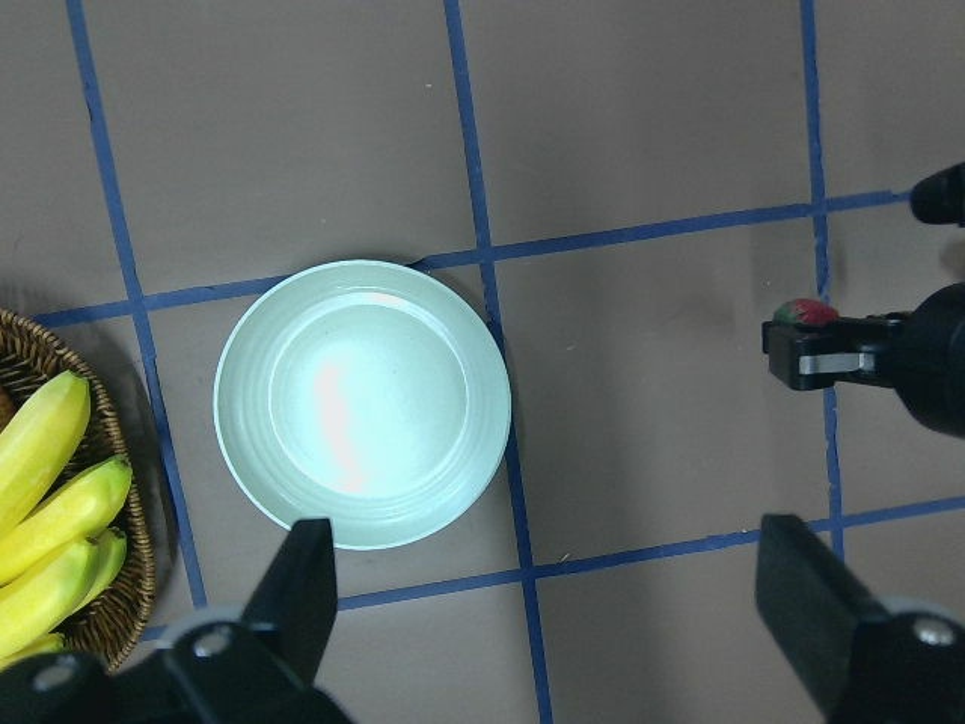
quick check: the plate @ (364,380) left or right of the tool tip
Left, that's it.
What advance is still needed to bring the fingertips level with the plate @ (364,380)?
0.323 m or so.
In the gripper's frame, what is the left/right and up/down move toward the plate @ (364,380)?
It's 0.109 m left and 0.044 m down.
